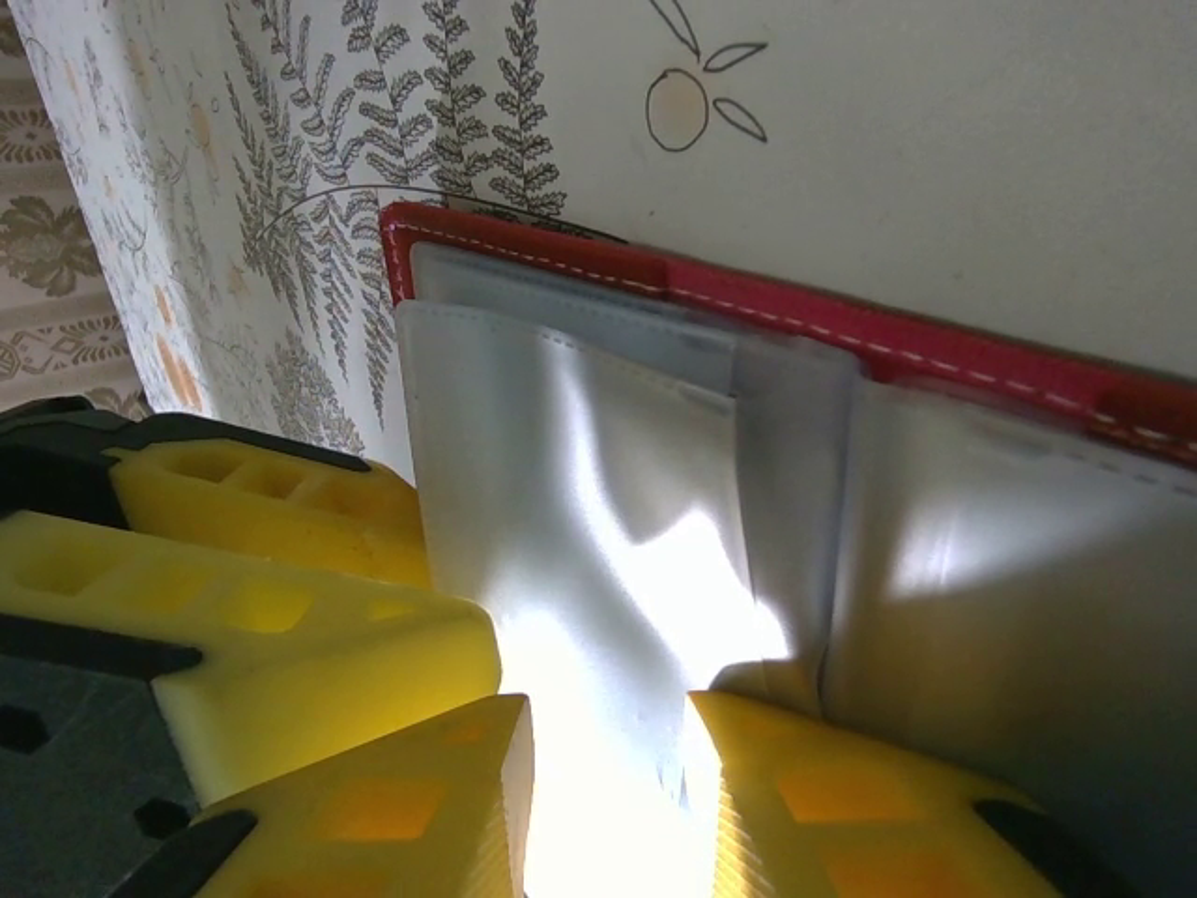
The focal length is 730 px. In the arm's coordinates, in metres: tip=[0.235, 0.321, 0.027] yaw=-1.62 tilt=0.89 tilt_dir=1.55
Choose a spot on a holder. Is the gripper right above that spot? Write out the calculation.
Holder: at (973, 358)
Where the gripper would land: (664, 692)
Error right in the picture ~ 0.028 m
Error up in the picture ~ 0.053 m
Picture right, in the arm's axes = (cos(yaw), sin(yaw)) = (cos(-1.62), sin(-1.62)) = (-0.049, -0.999)
Picture up, in the arm's axes = (-sin(yaw), cos(yaw)) = (0.999, -0.049)
Move = error right * picture right + error up * picture up = 0.028 * (-0.049, -0.999) + 0.053 * (0.999, -0.049) = (0.052, -0.031) m
Target = tip + move = (0.235, 0.321) + (0.052, -0.031) = (0.287, 0.290) m
Length of the move = sqrt(0.052**2 + (-0.031)**2) = 0.061 m
Lined up (within 0.02 m)? 0.061 >= 0.02, so no
